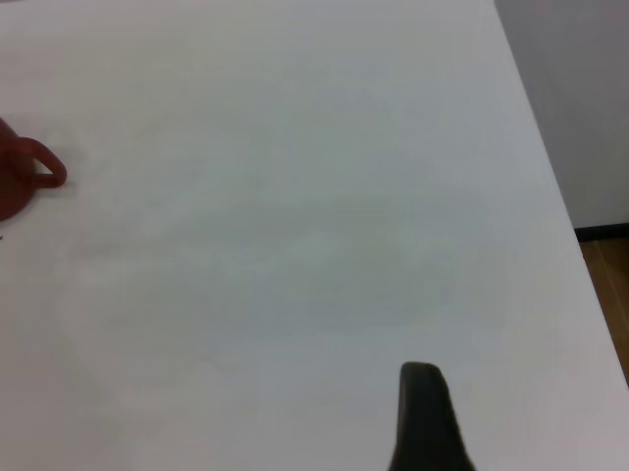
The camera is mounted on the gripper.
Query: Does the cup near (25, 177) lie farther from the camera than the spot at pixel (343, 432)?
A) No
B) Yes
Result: B
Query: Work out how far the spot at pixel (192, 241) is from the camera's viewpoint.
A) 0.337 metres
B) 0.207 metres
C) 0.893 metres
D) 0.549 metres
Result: D
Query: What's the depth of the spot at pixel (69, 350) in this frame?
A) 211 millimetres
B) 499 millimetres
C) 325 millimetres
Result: B
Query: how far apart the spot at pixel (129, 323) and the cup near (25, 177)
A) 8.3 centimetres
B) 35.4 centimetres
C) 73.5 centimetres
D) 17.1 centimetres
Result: D
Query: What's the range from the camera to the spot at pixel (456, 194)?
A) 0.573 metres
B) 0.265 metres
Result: A
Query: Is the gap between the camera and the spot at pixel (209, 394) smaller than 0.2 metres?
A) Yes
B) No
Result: B
